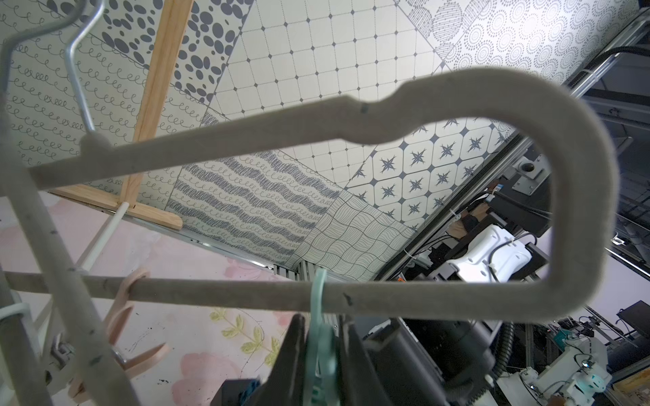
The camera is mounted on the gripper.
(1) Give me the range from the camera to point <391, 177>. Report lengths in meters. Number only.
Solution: 0.610
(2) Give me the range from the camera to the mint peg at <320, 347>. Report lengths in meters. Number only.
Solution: 0.072
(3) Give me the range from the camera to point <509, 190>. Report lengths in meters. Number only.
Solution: 0.647
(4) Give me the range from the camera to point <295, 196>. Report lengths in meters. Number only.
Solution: 0.590
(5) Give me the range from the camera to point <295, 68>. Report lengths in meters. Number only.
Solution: 0.441
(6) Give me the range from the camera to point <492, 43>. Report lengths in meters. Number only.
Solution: 0.478
